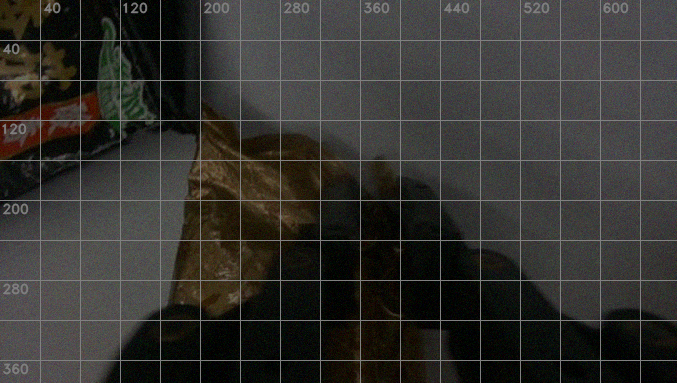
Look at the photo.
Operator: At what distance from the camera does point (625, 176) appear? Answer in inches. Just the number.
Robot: 4.3
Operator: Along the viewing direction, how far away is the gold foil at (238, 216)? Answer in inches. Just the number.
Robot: 3.5
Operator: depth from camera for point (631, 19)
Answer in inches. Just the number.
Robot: 4.5
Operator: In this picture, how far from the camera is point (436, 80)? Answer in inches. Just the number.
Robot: 4.7
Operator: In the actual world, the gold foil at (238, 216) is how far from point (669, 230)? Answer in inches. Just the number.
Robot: 5.0
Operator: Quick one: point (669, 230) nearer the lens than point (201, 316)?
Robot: No.
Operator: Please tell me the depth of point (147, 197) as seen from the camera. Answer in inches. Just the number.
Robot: 5.1
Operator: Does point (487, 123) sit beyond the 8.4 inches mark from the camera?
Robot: No.
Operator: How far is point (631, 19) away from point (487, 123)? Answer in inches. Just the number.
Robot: 2.3
